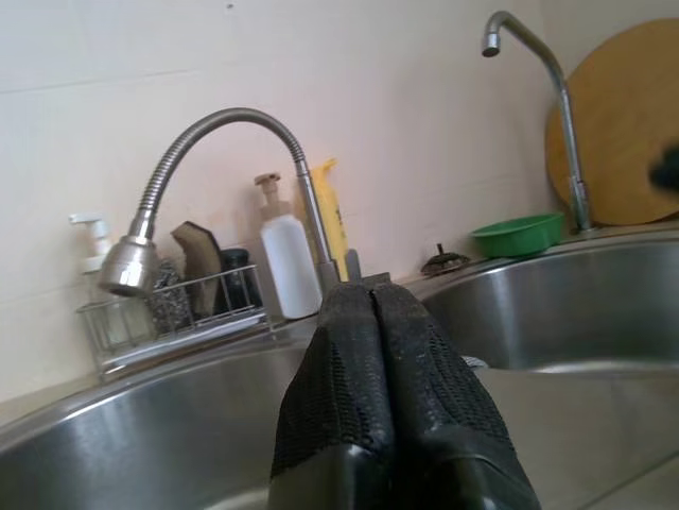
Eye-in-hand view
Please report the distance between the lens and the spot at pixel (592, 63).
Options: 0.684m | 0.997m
0.684m
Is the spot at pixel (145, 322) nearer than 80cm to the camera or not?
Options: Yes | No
Yes
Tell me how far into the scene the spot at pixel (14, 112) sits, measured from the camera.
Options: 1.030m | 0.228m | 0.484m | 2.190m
0.484m
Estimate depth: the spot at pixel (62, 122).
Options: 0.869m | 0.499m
0.499m
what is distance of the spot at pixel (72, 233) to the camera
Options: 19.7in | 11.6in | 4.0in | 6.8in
19.7in
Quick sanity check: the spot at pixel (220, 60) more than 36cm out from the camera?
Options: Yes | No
Yes
